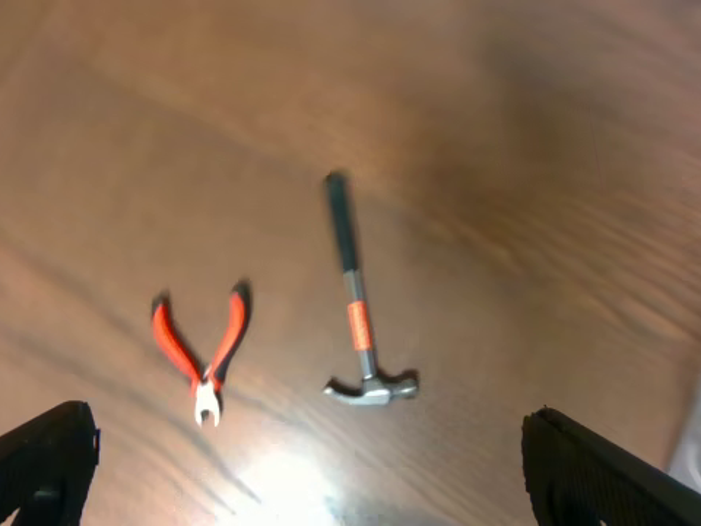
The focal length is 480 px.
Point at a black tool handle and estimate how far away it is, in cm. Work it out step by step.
Position in the image: (335, 181)
Edge pixels: (334, 173), (350, 271)
Span in pixels = sqrt((350 - 334)^2 + (271 - 173)^2) = 99 px
True span: about 8.2 cm
Depth = focal length * true span / span in pixels = 480 * 8.2 / 99 = 39.8 cm
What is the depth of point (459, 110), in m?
0.39
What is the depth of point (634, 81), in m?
0.37
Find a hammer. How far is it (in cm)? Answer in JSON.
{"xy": [384, 387], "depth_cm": 34.8}
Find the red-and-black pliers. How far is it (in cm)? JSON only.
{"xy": [206, 380], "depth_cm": 37.3}
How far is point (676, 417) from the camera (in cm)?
32.6
